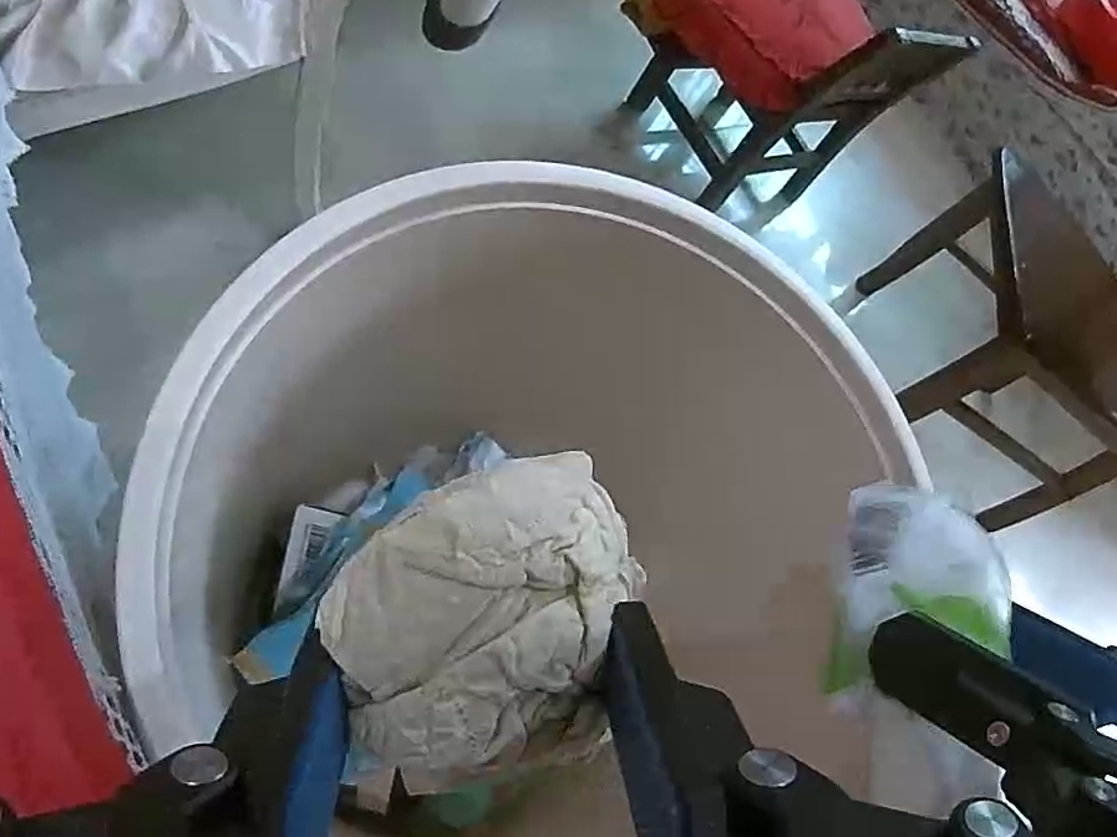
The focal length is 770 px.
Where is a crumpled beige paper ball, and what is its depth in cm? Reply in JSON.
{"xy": [477, 598], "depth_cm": 9.9}
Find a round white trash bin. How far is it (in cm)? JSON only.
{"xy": [441, 213], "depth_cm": 22.5}
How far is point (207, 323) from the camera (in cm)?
18.4
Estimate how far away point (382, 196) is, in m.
0.211
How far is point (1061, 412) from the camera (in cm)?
140.3
